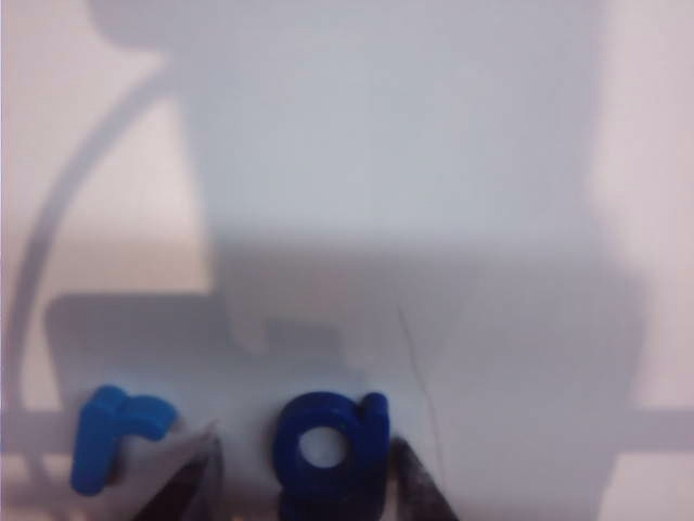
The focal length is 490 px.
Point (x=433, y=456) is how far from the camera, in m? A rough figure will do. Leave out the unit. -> 0.11
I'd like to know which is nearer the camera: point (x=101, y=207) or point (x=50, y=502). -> point (x=101, y=207)
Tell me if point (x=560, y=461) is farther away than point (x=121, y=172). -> yes
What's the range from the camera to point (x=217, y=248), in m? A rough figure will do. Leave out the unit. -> 0.09
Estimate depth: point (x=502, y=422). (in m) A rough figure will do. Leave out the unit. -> 0.10
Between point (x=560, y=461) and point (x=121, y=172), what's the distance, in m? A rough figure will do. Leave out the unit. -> 0.11
